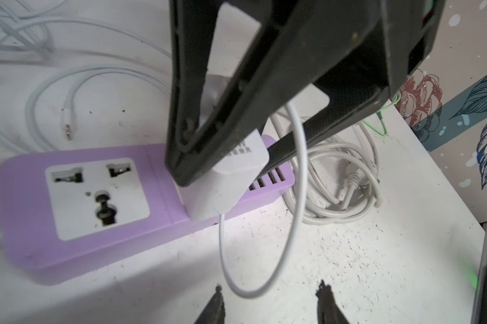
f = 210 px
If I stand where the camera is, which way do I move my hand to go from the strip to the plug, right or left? right
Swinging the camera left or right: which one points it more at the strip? left
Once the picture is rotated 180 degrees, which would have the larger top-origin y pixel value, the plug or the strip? the plug
